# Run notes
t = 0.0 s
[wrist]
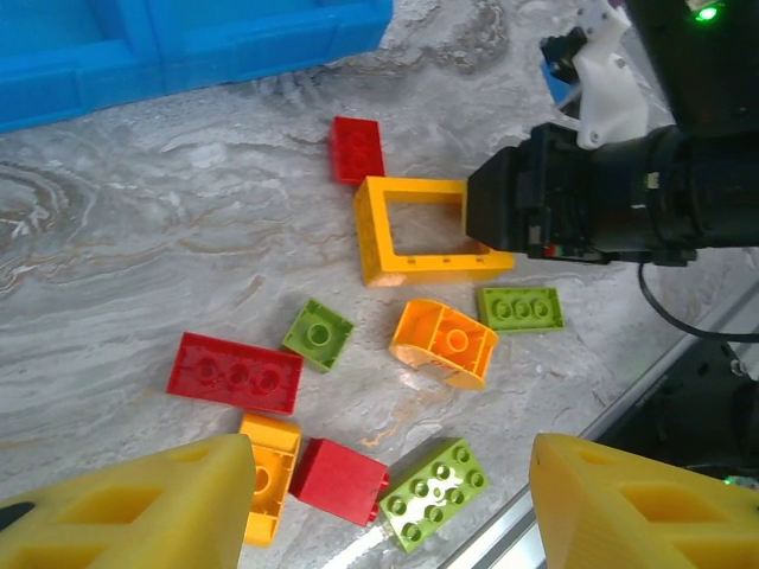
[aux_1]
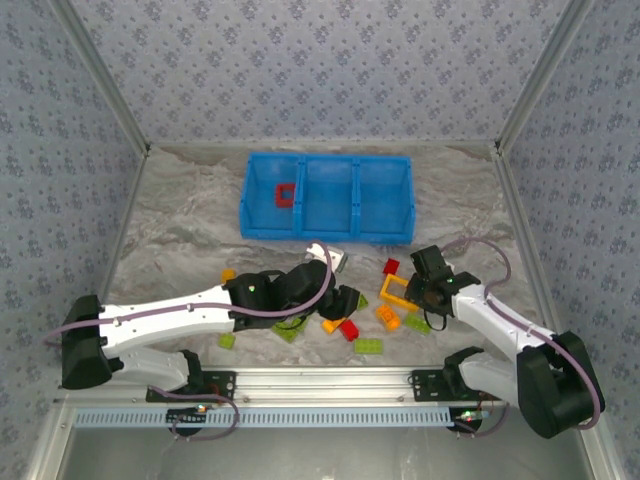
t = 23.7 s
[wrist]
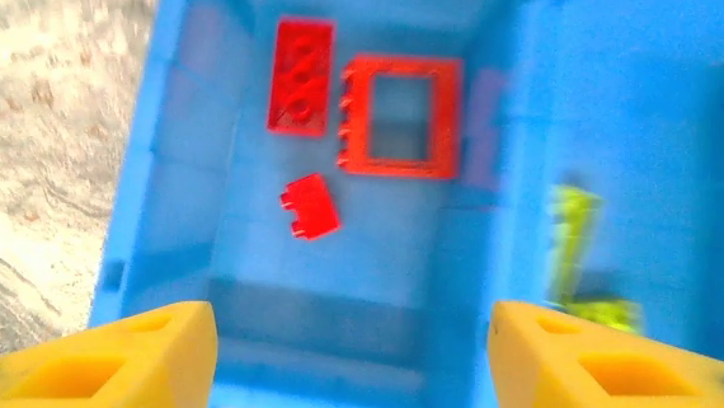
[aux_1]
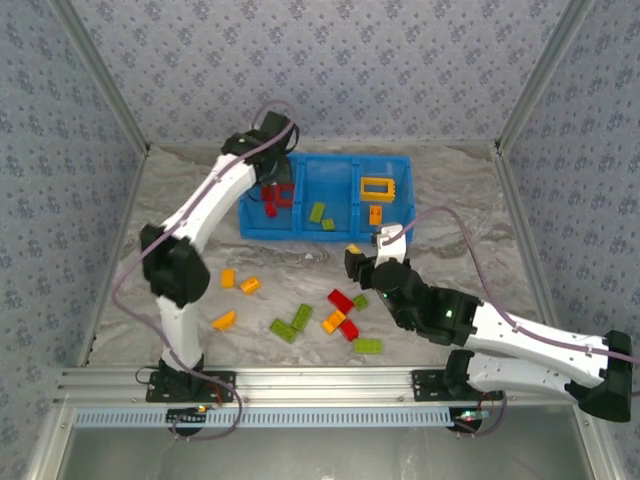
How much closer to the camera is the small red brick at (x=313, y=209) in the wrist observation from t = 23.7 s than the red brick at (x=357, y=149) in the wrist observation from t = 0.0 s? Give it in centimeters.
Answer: 4.7 centimetres.
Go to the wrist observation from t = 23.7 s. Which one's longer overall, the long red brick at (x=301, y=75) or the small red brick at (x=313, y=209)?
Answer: The long red brick.
